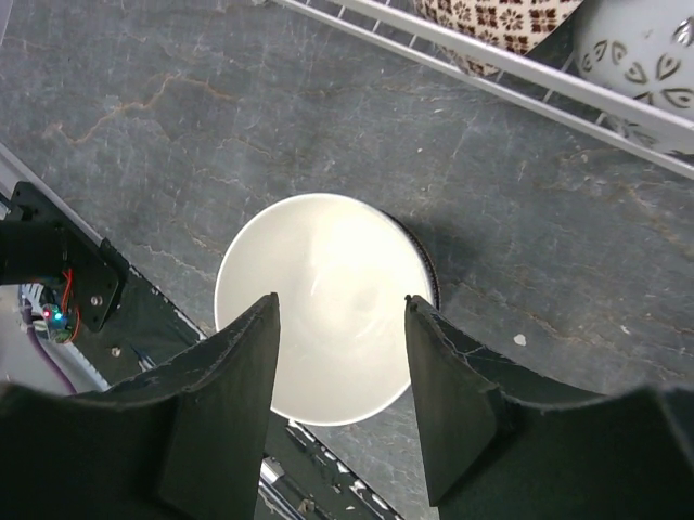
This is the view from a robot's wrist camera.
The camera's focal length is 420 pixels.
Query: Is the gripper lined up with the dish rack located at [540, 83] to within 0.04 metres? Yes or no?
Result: no
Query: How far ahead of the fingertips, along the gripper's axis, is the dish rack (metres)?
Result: 0.07 metres
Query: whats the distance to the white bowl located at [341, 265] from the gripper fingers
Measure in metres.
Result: 0.12 metres
